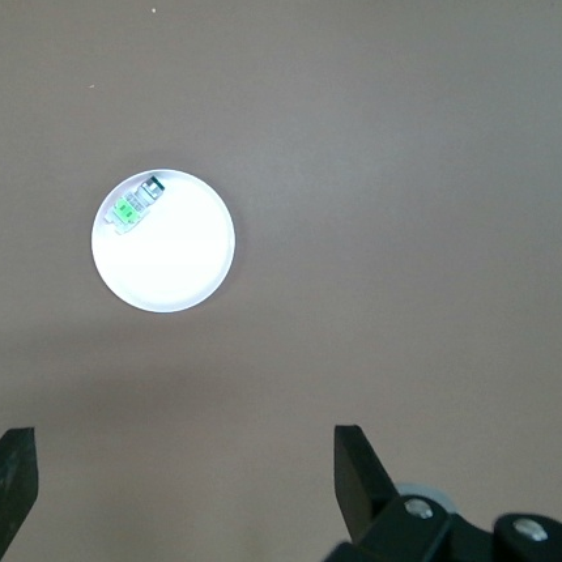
is the pink plate at 184,268 thinner than 10 cm across
Return JSON.
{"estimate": false}
The small silver-and-green switch at 135,205 is how far from the camera? Measure in centimetres. Round it. Return JSON.
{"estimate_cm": 64}
